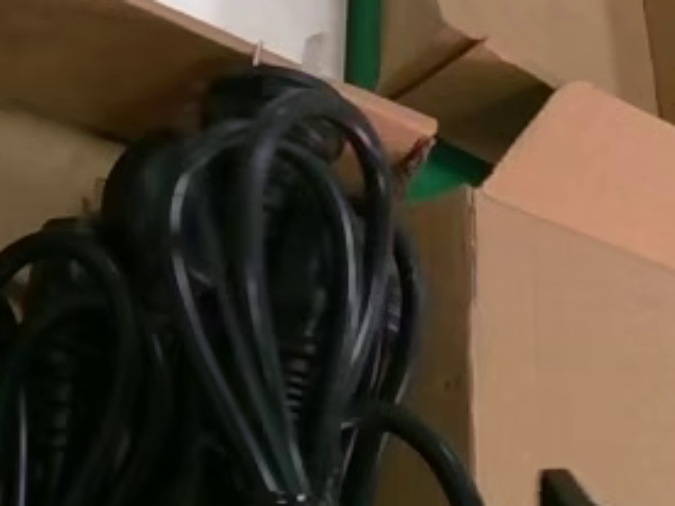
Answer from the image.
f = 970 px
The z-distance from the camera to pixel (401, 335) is 0.264 meters.
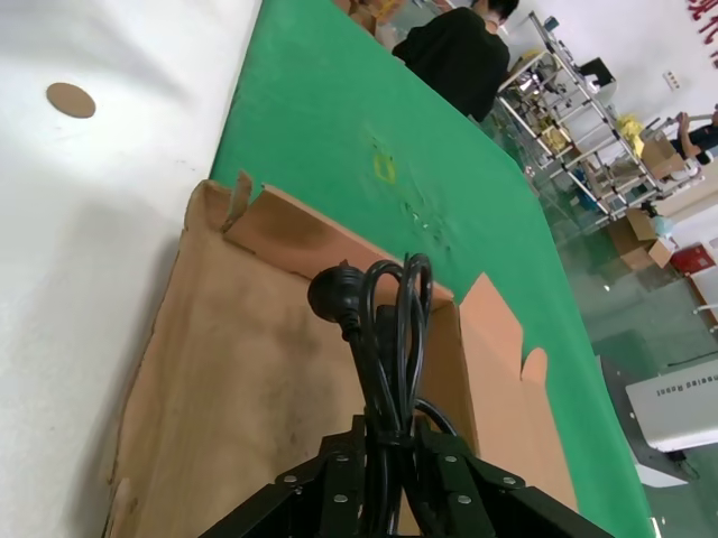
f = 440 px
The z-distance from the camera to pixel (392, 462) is 0.136 meters.
